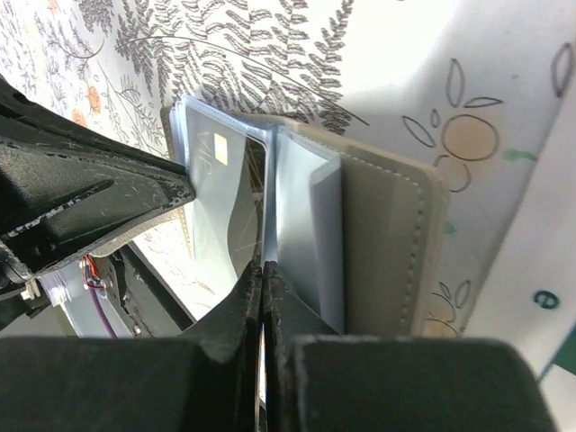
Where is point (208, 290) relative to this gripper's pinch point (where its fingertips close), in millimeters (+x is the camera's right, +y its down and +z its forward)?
(-38, 24, 79)

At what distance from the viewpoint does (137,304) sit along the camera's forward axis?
353mm

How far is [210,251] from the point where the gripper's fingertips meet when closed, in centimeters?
5.0

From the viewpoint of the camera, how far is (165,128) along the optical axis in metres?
0.196

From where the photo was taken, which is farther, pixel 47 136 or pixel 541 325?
pixel 47 136

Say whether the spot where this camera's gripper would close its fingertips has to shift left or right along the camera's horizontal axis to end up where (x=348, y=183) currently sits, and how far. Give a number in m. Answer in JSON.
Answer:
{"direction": "right", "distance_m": 0.027}

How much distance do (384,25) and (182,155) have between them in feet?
0.367

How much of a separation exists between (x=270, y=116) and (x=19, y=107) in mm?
108

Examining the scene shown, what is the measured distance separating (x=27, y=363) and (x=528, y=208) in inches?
3.77

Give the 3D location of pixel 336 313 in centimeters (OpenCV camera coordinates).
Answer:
(1.5, 3.2, 12.7)

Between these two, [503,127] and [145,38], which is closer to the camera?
[503,127]

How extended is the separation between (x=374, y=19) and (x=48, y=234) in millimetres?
157

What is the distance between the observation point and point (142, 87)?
7.91 inches

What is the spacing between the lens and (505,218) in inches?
3.73

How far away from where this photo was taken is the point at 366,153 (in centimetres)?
10.7

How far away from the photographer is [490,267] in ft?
0.331

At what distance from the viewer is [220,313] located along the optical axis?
0.298 feet

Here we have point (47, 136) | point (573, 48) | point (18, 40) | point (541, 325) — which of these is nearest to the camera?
point (573, 48)

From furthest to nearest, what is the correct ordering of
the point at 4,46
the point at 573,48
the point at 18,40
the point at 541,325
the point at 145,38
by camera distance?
1. the point at 4,46
2. the point at 18,40
3. the point at 145,38
4. the point at 541,325
5. the point at 573,48

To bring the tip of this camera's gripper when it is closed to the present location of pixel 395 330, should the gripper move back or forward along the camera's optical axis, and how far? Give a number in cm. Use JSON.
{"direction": "back", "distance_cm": 3.4}

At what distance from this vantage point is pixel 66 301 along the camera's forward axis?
76.2cm

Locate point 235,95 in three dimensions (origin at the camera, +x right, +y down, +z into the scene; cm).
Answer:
(-2.0, -4.6, 14.9)

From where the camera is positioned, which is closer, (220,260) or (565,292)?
(565,292)

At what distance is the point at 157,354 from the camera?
3.2 cm

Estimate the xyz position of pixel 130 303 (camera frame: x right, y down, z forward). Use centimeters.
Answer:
(-15.2, 8.4, 36.4)

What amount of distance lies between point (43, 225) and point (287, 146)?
117mm

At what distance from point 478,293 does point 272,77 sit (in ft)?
0.301
